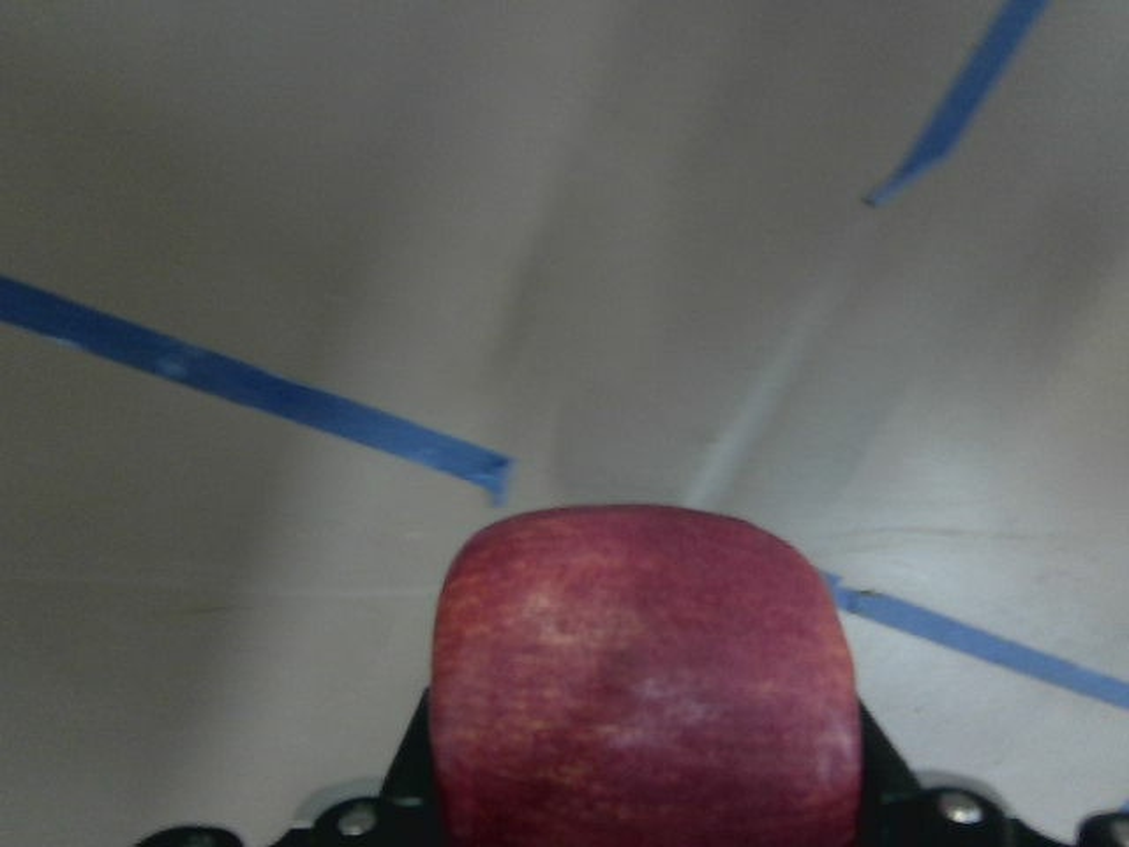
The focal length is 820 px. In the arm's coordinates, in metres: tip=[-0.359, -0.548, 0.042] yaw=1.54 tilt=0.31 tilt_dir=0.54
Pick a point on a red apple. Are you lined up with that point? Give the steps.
Red apple: pixel (646, 682)
Where the gripper would land: (585, 588)
Error right in the image: about -0.006 m, after correcting for the viewing angle (in raw pixels, the point is right of the landing spot)
Error up in the image: about 0.032 m, after correcting for the viewing angle (in raw pixels, the point is below the landing spot)
Image right, in the arm's axes = (cos(yaw), sin(yaw)) = (cos(1.54), sin(1.54)) = (0.031, 1.000)
Image up, in the arm's axes = (-sin(yaw), cos(yaw)) = (-1.000, 0.031)
Move = error right * image right + error up * image up = -0.006 * (0.031, 1.000) + 0.032 * (-1.000, 0.031) = (-0.032, -0.005) m
New position = tip + move = (-0.359, -0.548) + (-0.032, -0.005) = (-0.391, -0.553) m
Distance to move = sqrt((-0.032)^2 + (-0.005)^2) = 0.032 m
Lined up (within 0.02 m)? 0.032 >= 0.02, so no
